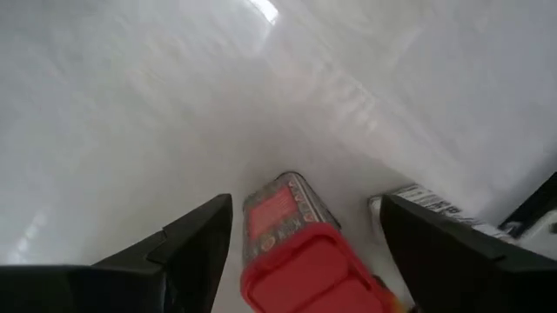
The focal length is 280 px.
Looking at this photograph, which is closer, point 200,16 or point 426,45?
point 200,16

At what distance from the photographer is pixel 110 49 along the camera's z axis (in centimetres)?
15.6

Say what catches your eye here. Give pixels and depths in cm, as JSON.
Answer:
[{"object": "white tabletop", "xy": [130, 103], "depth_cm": 16.5}, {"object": "red flip lid", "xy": [296, 248], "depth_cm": 10.6}]

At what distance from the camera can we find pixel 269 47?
166mm

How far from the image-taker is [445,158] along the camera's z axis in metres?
0.201

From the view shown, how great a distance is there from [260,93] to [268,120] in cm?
1.7

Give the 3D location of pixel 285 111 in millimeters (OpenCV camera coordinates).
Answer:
(3, -29, 177)

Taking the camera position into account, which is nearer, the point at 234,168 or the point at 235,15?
the point at 235,15

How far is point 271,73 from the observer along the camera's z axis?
0.170 m

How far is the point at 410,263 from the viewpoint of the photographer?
0.089m

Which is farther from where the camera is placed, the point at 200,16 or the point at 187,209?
the point at 187,209

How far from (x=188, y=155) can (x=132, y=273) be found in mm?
135

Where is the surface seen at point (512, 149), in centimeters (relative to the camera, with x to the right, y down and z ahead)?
(17.0, -0.7, 20.7)

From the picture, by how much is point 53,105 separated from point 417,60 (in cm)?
22.0

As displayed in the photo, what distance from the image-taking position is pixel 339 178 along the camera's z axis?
0.195 metres

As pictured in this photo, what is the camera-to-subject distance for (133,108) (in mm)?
166

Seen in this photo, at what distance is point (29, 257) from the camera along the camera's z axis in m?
0.182
